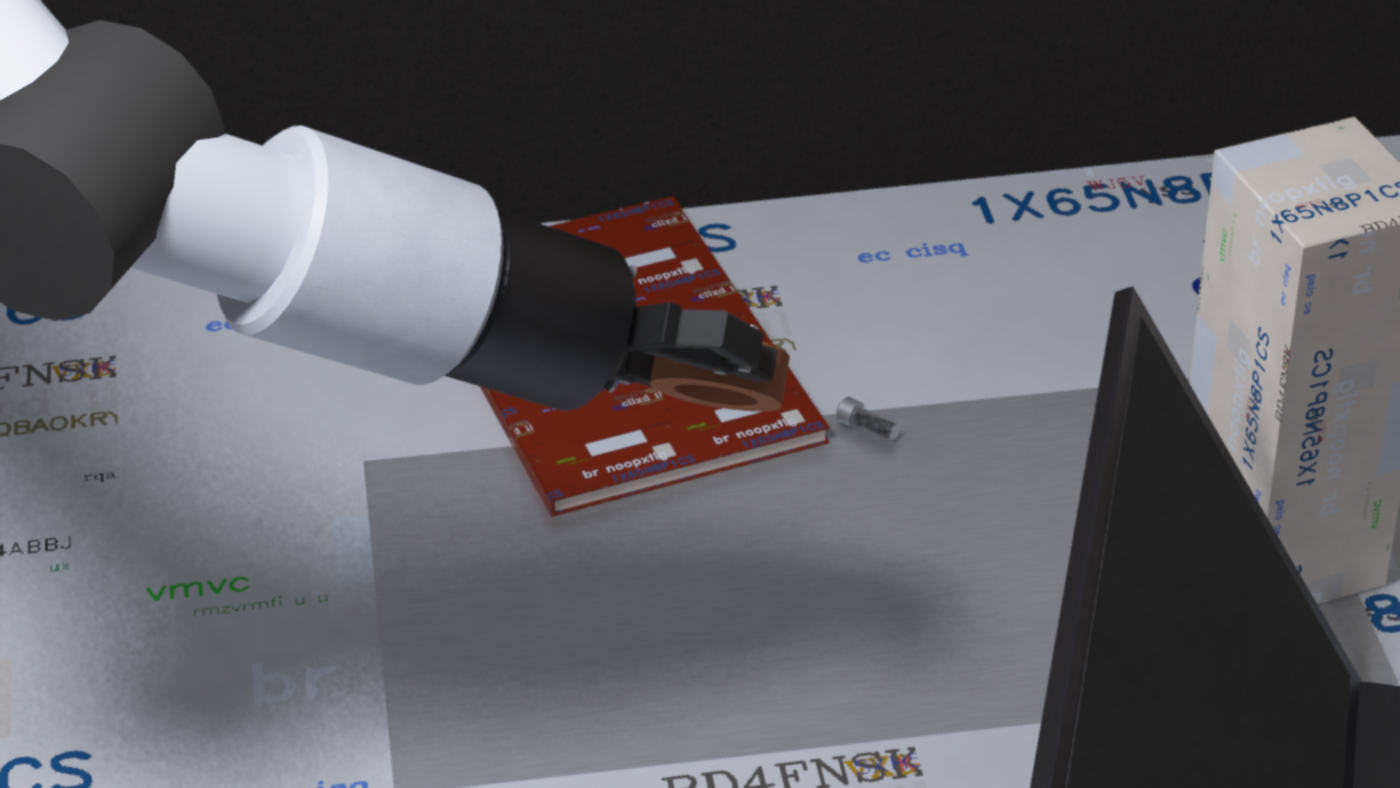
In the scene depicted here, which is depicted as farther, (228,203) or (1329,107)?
(1329,107)

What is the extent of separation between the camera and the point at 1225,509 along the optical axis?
120.6 centimetres

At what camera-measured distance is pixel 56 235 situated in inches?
39.57

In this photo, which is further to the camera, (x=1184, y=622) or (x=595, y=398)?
(x=595, y=398)

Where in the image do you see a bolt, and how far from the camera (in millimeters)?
(865, 418), 1429 millimeters

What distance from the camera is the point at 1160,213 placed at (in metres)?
1.566

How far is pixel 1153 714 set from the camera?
3.544ft

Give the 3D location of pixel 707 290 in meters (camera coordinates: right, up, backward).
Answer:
(0.004, 0.049, -1.504)

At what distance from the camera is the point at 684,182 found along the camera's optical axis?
1.854m

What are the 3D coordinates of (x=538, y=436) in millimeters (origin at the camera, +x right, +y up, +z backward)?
(-73, -19, -1420)

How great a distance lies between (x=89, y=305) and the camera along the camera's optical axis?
40.12 inches

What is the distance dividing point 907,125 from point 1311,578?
592 mm

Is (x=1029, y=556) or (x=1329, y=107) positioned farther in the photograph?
(x=1329, y=107)

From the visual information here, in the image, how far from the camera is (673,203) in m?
1.560

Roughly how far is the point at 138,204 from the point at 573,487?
41.3cm

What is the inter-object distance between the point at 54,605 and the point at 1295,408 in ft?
1.738

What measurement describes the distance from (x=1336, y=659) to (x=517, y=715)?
0.333m

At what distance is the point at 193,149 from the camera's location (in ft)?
3.402
